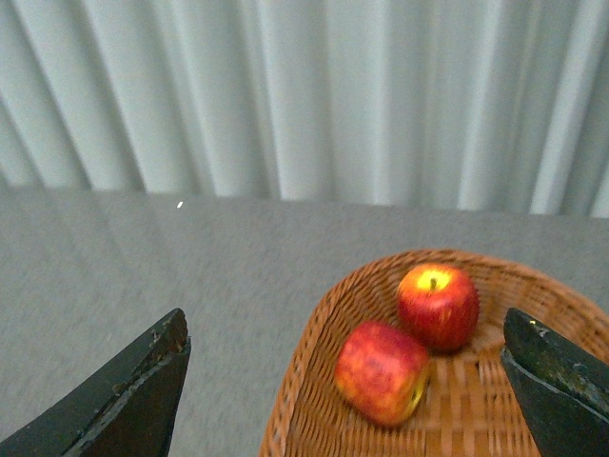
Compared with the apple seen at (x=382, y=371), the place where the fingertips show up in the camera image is higher.
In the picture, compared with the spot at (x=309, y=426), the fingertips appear higher.
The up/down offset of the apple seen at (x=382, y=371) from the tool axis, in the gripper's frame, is 5.5 inches down.
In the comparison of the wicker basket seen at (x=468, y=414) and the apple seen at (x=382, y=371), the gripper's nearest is the apple.
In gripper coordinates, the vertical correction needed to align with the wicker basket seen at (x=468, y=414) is 7.7 inches down.
